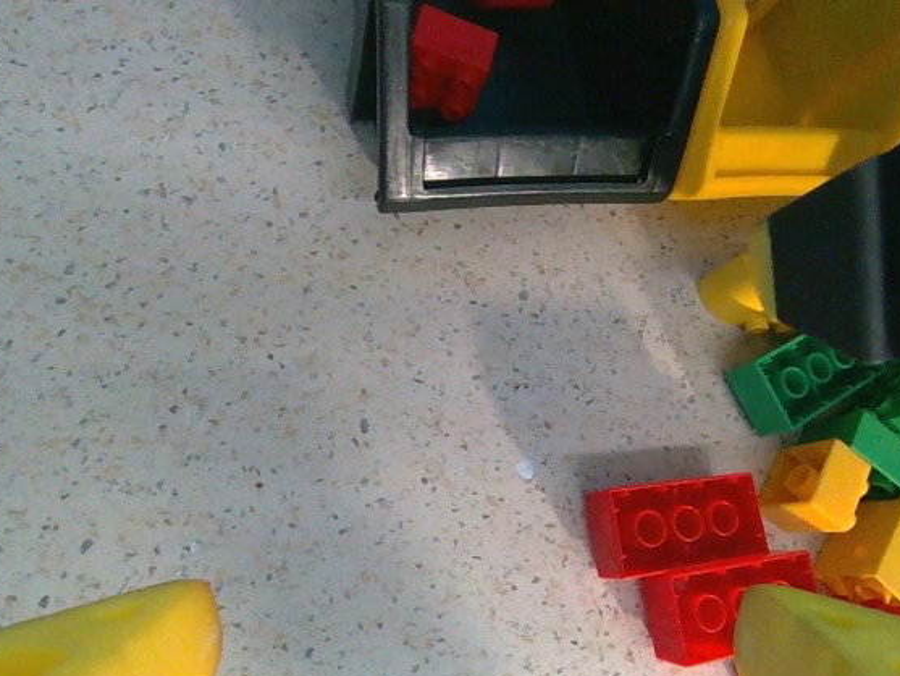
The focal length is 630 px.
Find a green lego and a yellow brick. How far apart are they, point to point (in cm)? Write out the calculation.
Green lego: pixel (807, 379), depth: about 26.2 cm
Yellow brick: pixel (816, 481), depth: about 24.2 cm
Gap across the image: about 4.0 cm
Depth gap = 26.2 - 24.2 = 2.0 cm
Straight-line distance = sqrt(gap across the image^2 + depth gap^2) = sqrt(4.0^2 + 2.0^2) = 4.5 cm
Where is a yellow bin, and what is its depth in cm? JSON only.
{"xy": [816, 84], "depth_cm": 30.7}
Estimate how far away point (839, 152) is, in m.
0.272
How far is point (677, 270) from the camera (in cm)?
28.5
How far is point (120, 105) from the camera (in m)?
0.231
